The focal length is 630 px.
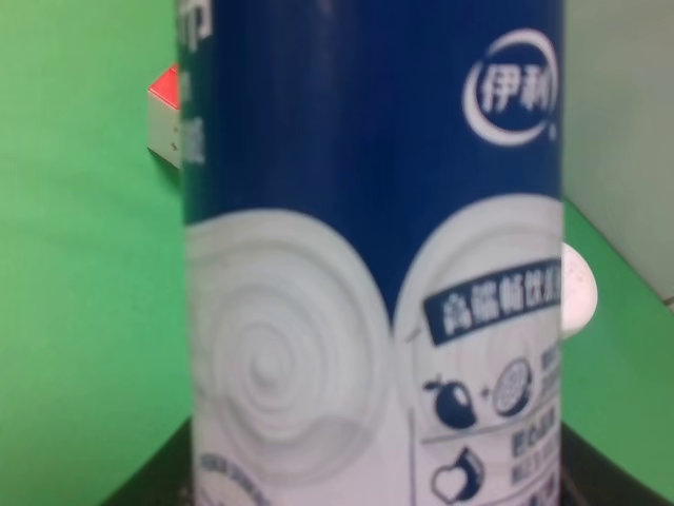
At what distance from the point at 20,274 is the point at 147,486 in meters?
0.27

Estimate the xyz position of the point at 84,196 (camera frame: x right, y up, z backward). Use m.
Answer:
(-0.138, 0.033, -0.352)

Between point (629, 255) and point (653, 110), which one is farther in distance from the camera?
point (629, 255)

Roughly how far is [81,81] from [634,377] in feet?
1.28

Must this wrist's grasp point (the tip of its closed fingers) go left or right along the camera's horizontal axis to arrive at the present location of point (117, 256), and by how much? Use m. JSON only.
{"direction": "left", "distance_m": 0.122}

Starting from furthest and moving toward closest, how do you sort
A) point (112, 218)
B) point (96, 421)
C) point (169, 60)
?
point (169, 60)
point (112, 218)
point (96, 421)

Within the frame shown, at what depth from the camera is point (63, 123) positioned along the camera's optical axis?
367 mm

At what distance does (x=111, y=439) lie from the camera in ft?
1.00

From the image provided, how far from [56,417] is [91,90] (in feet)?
0.63

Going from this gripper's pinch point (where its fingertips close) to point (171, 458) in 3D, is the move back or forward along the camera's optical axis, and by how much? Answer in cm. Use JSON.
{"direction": "back", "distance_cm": 2.4}

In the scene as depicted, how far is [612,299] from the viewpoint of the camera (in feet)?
1.40

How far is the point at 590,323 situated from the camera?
0.41 meters

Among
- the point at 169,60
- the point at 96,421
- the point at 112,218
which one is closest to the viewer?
the point at 96,421

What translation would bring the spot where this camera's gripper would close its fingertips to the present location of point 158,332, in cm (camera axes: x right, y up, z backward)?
(-9.7, -0.9, -21.3)

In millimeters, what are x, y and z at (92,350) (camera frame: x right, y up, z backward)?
(-121, -47, -319)

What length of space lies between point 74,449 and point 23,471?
22 millimetres

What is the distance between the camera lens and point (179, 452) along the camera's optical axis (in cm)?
9.8

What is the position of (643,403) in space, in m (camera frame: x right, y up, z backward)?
(0.196, -0.093, -0.407)

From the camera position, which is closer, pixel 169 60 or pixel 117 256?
pixel 117 256

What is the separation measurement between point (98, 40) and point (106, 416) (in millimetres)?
231

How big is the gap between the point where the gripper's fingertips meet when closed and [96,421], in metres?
0.23

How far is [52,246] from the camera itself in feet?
1.10

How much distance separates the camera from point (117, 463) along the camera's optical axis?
0.30 meters

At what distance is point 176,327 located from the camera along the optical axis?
337mm

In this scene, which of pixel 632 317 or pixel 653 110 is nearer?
pixel 653 110

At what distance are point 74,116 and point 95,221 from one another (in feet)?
0.23

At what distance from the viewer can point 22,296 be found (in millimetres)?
320
